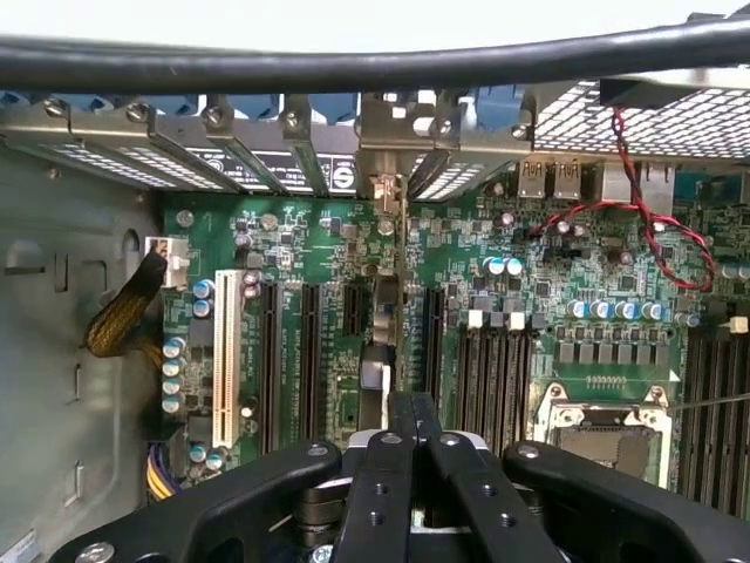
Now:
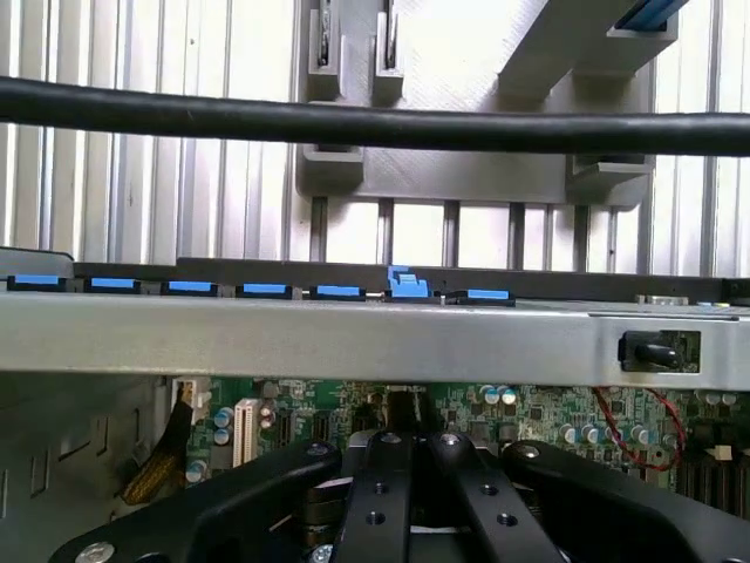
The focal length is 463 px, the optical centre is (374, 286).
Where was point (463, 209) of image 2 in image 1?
hidden
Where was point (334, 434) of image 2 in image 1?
[325, 309]
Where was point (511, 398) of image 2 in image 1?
[517, 268]
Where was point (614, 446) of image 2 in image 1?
[624, 324]
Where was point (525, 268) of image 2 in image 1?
hidden
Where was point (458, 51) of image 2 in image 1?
out of view
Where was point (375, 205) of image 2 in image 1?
hidden
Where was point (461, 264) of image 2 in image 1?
hidden
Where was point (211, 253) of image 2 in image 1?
hidden
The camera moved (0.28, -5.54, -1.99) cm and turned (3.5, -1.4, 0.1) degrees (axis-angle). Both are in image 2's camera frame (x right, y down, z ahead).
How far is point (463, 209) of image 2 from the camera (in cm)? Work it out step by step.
Match in image 1: hidden, so can't triangulate
Depth by eye ~ 27.6 cm
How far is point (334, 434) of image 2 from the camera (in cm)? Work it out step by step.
Match in image 1: (325, 309)
Lens distortion: small
Without the rotation = (325, 309) rotated by (-3.5, 1.4, -0.1) degrees = (336, 337)
Disparity in y = 337 - 434 = -97 px
Pixels from centre = 337 - 286 = 51 px
Depth = (focal length * move down - pixels from centre * move ahead) / disparity = (463 * (-5.54) - 51 * (-1.99)) / (-97) = (-2565.02 - (-101.49)) / (-97) = -2463.53 / (-97) = 25.4 cm
